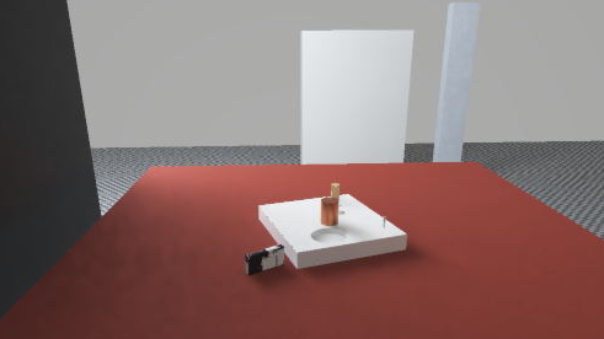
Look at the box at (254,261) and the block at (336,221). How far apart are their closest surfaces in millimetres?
12 mm
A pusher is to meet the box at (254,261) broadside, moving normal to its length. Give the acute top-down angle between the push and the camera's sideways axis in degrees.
55 deg
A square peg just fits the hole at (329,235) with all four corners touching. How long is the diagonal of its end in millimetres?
51 mm
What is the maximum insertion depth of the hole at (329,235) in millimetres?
8 mm
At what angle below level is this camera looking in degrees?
16 deg
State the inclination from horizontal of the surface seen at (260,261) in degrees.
89 deg
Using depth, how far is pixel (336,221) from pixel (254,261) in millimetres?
152 mm
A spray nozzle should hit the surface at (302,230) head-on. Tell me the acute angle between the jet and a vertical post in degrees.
0 deg
